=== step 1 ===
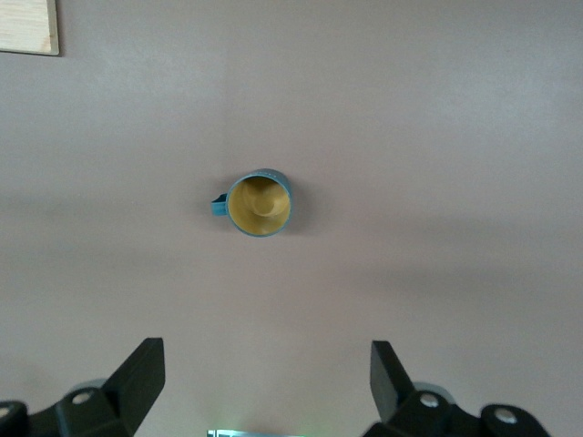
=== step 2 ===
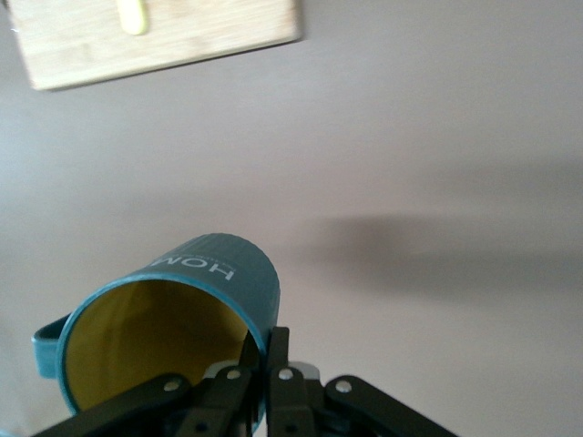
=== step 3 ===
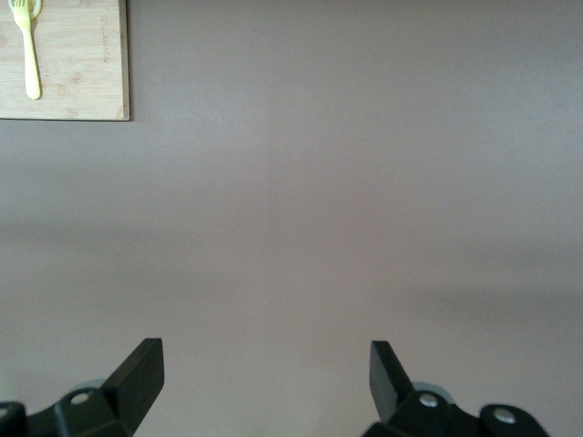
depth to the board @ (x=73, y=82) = 56.9 centimetres
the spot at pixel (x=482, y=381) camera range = 55.1 centimetres
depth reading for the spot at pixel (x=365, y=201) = 53.7 centimetres
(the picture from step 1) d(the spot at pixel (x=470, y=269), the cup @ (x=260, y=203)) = 34.6 centimetres
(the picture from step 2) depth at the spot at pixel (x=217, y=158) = 37.9 centimetres
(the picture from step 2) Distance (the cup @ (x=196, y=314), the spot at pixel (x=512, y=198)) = 26.9 centimetres
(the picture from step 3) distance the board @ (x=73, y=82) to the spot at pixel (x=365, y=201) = 50.9 centimetres
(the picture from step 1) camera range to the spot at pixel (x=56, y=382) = 62.8 centimetres
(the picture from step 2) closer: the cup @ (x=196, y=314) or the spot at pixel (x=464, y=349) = The cup @ (x=196, y=314)
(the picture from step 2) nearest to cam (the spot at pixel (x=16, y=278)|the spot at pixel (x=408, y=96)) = The spot at pixel (x=408, y=96)
